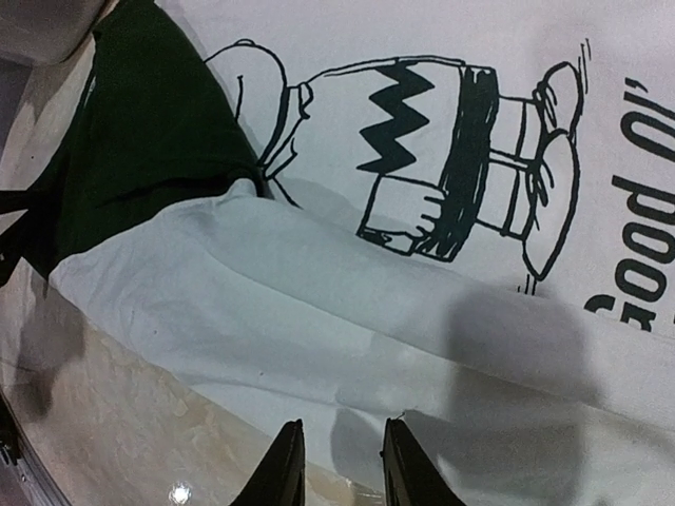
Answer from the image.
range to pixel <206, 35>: 18.3 centimeters
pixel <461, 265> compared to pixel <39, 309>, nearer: pixel <461, 265>
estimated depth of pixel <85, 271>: 18.9 centimeters
